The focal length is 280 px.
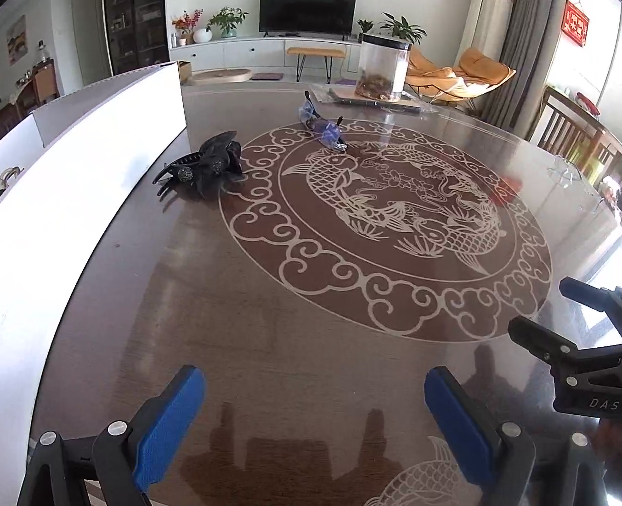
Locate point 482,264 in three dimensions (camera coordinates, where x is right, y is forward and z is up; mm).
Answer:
(148, 213, -5)

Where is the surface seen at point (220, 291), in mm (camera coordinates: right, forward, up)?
(-59, 176, -24)

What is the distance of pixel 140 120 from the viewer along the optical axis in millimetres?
233

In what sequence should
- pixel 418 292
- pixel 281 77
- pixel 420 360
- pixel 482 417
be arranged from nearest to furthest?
1. pixel 482 417
2. pixel 420 360
3. pixel 418 292
4. pixel 281 77

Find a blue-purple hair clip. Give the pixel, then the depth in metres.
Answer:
(324, 128), 0.319 metres

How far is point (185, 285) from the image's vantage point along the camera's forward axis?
0.177 m

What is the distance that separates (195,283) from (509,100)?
2810 mm

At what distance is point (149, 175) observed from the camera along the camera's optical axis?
264 mm

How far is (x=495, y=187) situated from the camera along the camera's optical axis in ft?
1.008

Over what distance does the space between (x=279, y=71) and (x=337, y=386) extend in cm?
291.8

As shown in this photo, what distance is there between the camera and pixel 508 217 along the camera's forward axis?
26.7 centimetres

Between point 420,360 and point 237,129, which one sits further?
point 237,129

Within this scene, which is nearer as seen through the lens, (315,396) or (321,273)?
(315,396)

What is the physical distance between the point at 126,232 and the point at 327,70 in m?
2.687

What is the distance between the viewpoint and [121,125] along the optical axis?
20.3cm

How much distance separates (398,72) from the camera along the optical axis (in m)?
0.400

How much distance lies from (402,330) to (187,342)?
0.436 feet

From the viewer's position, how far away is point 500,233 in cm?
24.5
